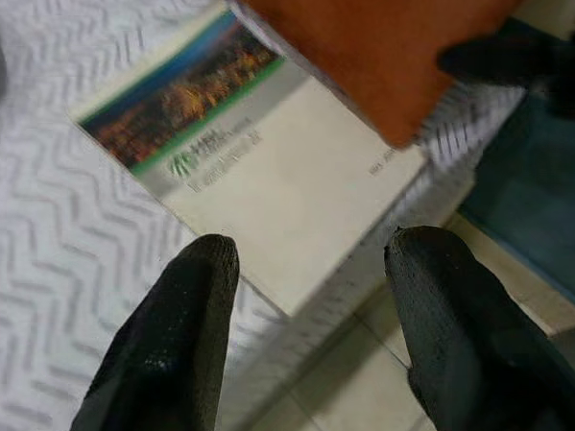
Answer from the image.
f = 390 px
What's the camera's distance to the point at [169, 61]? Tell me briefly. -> It's 396mm away.
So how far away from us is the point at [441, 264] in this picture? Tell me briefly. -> 75mm, roughly.
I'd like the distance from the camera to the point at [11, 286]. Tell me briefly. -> The depth is 281mm.
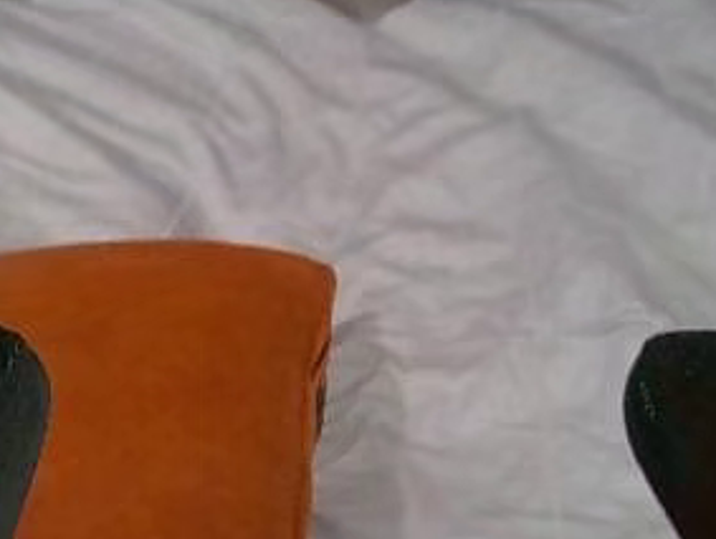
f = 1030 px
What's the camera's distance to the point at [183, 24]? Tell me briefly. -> It's 832mm away.
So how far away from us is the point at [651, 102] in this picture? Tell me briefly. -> 680mm, roughly.
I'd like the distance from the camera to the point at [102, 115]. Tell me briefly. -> The depth is 732mm.
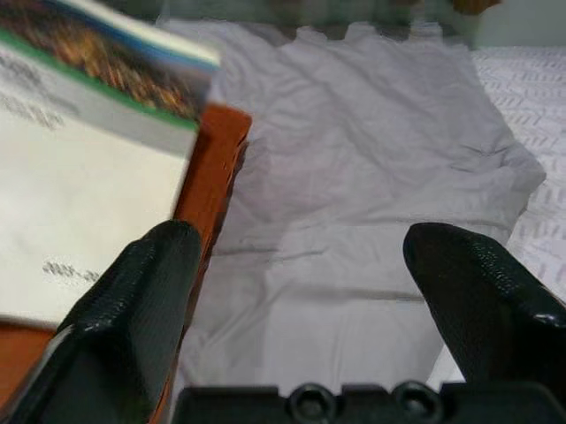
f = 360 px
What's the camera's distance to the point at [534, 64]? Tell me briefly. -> It's 821mm away.
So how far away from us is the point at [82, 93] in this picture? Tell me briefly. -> 255mm, roughly.
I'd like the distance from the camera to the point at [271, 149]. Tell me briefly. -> The depth is 553mm.
